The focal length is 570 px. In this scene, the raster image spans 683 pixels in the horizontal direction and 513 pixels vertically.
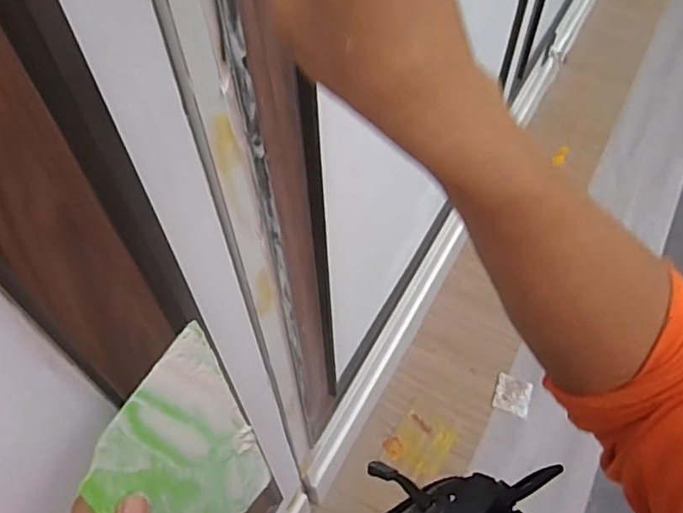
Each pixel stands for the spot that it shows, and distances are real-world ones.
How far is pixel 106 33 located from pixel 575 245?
0.26 metres

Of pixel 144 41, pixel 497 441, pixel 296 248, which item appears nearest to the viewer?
pixel 144 41

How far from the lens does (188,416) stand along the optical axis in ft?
1.37

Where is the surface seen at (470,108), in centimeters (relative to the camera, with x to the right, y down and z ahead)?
(5.4, -6.2, 23.7)

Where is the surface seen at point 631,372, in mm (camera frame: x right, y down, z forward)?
(155, 62, 295)

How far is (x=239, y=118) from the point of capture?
0.43 meters

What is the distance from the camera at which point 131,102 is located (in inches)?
12.99

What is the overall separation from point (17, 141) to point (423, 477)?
138.9cm

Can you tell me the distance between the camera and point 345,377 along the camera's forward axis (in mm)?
1147

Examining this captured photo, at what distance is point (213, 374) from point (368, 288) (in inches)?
28.47

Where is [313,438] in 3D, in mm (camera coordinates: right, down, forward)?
(-55, 353, 1089)

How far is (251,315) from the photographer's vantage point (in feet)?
2.01

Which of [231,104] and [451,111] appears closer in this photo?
[451,111]

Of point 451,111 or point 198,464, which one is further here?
point 198,464

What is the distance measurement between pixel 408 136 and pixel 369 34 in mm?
42

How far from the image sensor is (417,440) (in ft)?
4.95

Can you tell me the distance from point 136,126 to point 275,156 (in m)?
0.20

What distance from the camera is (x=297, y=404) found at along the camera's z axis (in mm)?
900

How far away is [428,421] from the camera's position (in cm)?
153.8

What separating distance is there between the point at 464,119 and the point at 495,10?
3.655 ft

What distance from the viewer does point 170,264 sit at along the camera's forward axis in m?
0.42

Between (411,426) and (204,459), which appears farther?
(411,426)

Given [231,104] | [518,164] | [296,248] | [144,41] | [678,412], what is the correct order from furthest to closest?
[296,248] → [231,104] → [144,41] → [678,412] → [518,164]
